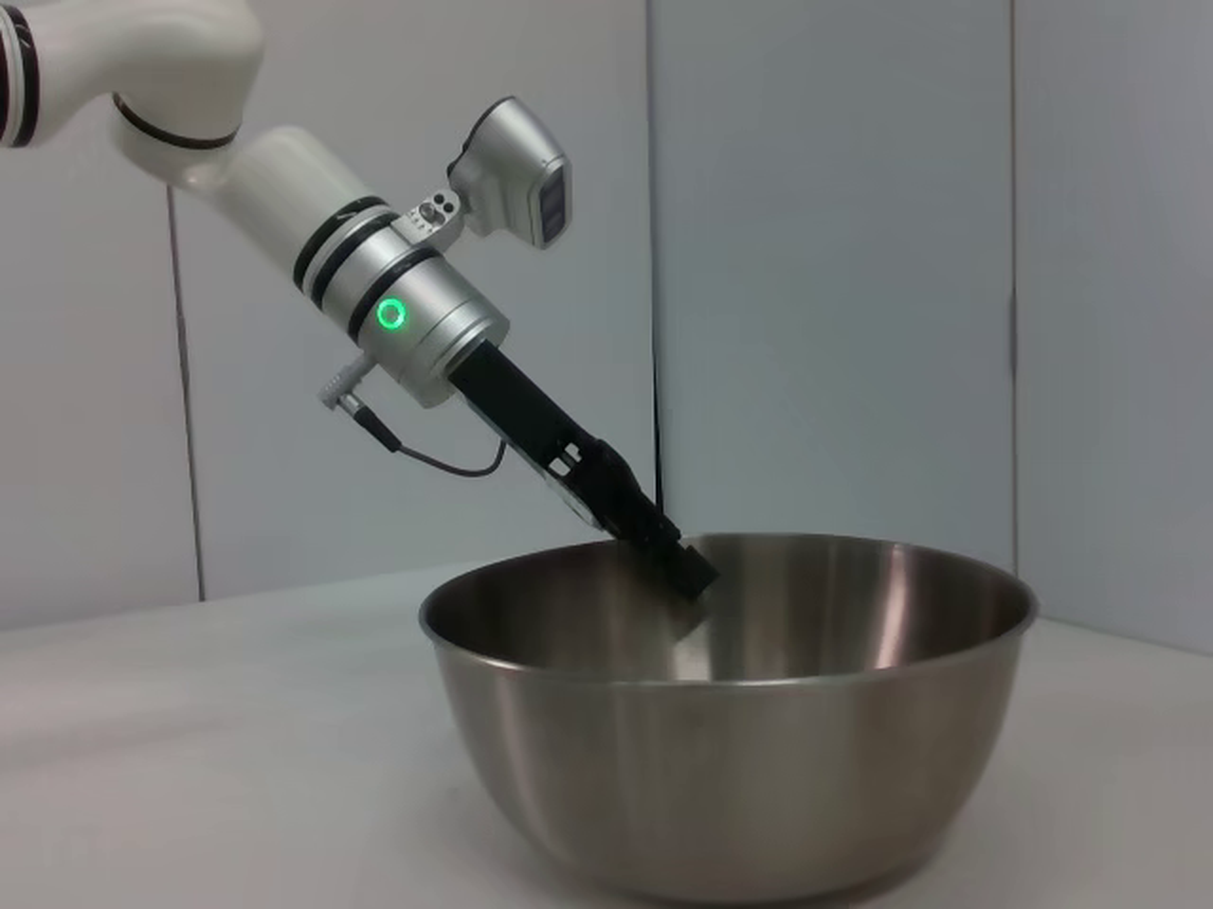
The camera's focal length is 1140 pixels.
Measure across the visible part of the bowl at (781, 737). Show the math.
True size ≈ 17.7 cm
Edges: (457, 719), (1001, 719)
Size in the image = 1001 - 457 = 544 px
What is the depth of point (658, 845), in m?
0.35
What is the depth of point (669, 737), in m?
0.33
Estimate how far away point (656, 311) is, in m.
1.04
